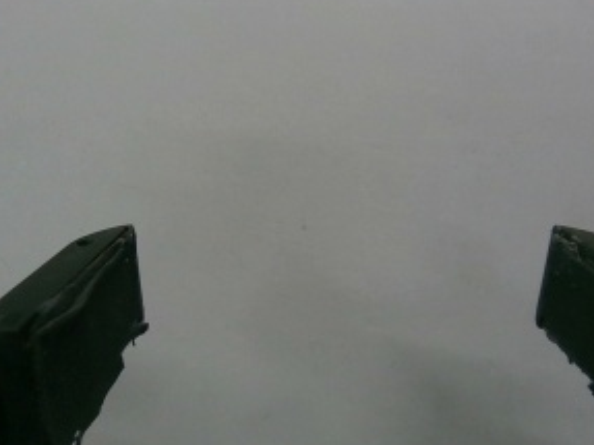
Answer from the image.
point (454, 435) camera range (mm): 118
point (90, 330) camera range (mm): 71
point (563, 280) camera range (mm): 83
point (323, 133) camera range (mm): 172
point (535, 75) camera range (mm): 186
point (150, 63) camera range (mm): 195
